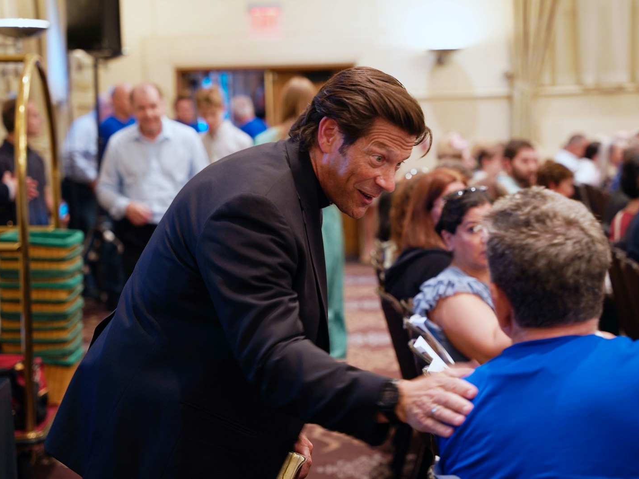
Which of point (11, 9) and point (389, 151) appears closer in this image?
point (389, 151)

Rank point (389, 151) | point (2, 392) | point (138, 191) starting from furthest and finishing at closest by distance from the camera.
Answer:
point (138, 191)
point (2, 392)
point (389, 151)

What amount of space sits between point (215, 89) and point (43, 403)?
3.05 m

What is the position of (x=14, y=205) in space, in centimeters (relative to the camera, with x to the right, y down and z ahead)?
(-163, -18, 397)

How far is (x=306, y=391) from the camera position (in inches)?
48.1

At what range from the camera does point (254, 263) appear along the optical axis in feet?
4.21

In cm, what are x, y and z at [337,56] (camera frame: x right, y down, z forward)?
(22, -228, 919)

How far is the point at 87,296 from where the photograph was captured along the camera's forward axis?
648 centimetres

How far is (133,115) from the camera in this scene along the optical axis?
6.81 metres

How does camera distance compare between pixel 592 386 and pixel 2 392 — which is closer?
pixel 592 386

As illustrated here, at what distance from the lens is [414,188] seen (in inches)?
117

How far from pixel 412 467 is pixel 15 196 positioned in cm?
238

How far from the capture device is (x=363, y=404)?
1.21 m

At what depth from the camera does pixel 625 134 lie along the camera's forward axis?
802 centimetres

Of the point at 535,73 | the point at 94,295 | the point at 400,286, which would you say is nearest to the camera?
the point at 400,286

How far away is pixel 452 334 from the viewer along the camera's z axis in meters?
2.22

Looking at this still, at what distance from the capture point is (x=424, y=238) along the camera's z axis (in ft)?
9.51

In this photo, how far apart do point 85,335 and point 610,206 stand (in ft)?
12.8

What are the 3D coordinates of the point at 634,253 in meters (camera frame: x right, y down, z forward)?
(1.55, 0.07, 3.63)

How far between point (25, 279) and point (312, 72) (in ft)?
23.2

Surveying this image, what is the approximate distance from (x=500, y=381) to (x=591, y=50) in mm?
9208

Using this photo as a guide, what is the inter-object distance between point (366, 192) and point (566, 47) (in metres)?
8.99
